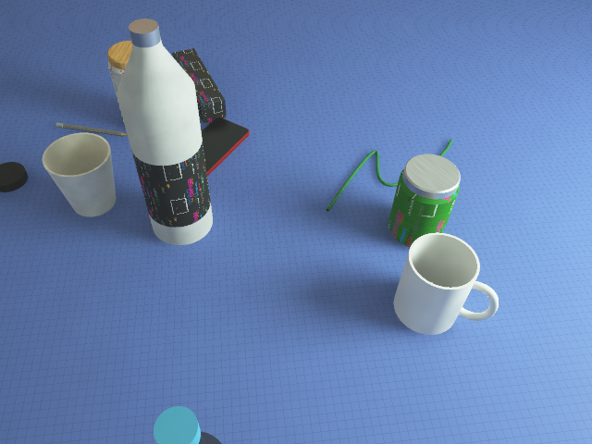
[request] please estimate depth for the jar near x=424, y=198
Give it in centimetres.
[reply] 68.8
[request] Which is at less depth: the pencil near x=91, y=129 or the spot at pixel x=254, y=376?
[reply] spot at pixel x=254, y=376
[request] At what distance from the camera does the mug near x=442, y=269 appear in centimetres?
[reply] 69.4
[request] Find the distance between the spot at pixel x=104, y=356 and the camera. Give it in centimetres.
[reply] 64.2
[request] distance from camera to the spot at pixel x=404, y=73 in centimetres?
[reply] 105.3
